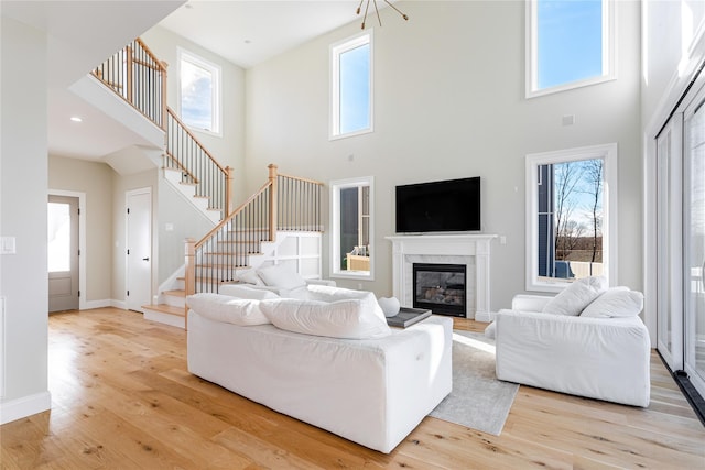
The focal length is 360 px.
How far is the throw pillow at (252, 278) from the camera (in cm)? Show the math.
Edges: (237, 276), (264, 283)
Actual size ≈ 37.3 cm
Size in pixels = √((264 - 237)² + (283 - 276)²) = 28 px
Distance from the camera = focal length × actual size / size in pixels = 360 × 37.3 / 28 = 479.6 cm
